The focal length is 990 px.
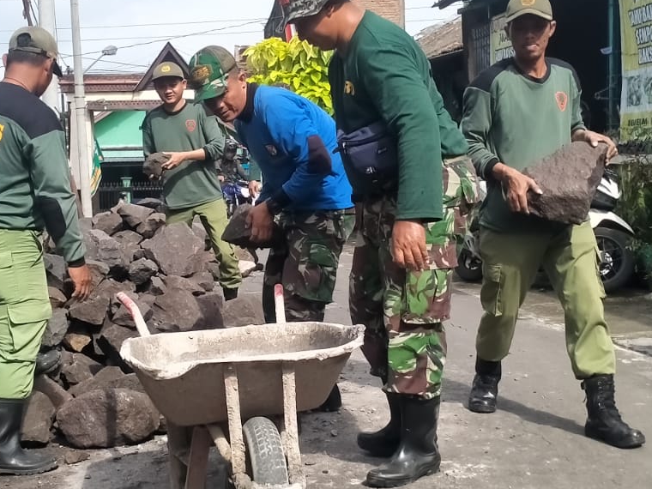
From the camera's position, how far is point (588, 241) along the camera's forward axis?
4.37m

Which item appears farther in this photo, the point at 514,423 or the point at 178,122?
the point at 178,122

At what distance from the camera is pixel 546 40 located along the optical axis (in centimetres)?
441

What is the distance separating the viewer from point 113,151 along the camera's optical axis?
2940cm

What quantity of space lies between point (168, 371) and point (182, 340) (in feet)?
2.20

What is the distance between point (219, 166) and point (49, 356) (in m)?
3.03

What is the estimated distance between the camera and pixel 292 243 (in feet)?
14.5

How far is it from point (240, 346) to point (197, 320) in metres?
1.94

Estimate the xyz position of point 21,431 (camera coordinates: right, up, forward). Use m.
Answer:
(-1.36, -0.83, 4.35)

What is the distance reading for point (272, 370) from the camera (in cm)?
310

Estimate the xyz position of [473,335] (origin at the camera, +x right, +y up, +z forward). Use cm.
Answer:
(106, -66, 728)

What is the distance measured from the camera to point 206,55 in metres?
4.63

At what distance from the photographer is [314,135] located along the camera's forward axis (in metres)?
4.38

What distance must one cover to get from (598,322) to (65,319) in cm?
270

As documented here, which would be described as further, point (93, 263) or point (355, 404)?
point (93, 263)

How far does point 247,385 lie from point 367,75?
1.19 meters

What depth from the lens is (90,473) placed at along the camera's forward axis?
4.09 meters

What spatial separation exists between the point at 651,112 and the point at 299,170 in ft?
22.8

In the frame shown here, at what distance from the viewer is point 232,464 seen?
10.1 feet

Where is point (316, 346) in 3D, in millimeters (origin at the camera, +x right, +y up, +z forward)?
(-38, -372, 3641)

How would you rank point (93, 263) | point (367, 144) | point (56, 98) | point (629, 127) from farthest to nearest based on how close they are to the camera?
point (56, 98), point (629, 127), point (93, 263), point (367, 144)

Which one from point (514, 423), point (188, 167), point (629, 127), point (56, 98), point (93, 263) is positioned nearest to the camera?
point (514, 423)

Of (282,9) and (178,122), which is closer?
(282,9)
